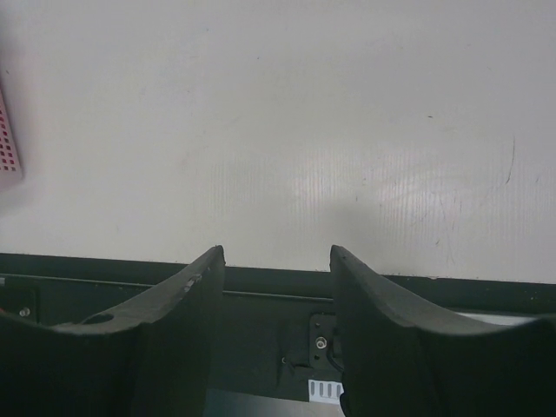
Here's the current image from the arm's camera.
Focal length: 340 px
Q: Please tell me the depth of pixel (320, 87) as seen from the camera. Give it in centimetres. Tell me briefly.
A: Roughly 39.7 cm from the viewpoint.
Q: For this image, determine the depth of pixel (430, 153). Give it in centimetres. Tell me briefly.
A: 37.7 cm or so.
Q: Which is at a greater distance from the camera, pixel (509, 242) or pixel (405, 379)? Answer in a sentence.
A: That would be pixel (509, 242).
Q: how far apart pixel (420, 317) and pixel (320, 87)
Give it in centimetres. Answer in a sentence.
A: It's about 36.6 cm.
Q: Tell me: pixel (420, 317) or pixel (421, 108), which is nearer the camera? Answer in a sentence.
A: Pixel (420, 317) is closer to the camera.
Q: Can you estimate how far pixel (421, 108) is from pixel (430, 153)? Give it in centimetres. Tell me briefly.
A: About 5.1 cm, straight-line.
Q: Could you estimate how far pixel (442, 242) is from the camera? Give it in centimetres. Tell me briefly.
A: Looks like 38.1 cm.
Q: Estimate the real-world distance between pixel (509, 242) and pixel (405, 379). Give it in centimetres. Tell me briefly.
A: Roughly 37.9 cm.
